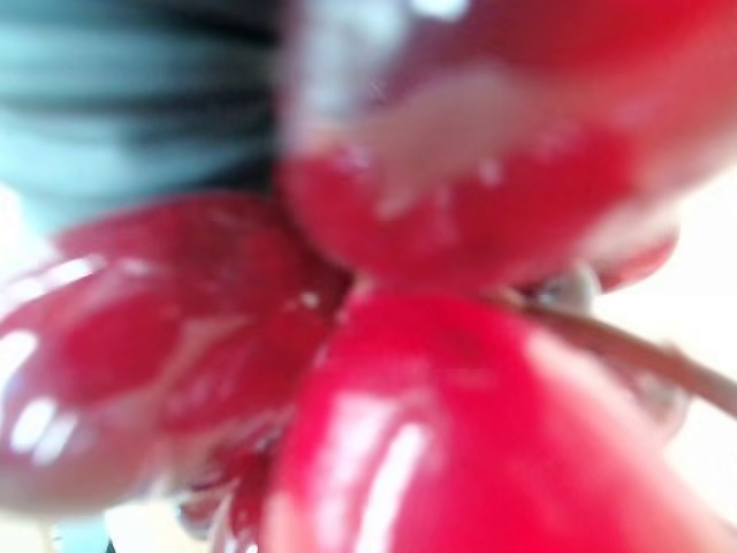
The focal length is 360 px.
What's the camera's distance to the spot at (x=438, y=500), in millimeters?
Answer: About 57 mm from the camera.
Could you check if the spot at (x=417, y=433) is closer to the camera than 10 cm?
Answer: Yes
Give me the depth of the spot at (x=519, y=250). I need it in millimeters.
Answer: Looks like 61 mm.
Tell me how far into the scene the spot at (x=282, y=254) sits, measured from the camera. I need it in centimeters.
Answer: Roughly 6.6 cm from the viewpoint.
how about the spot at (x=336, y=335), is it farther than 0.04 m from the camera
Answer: Yes
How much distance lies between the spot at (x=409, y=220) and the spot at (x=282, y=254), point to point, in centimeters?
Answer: 2.3 cm or so.
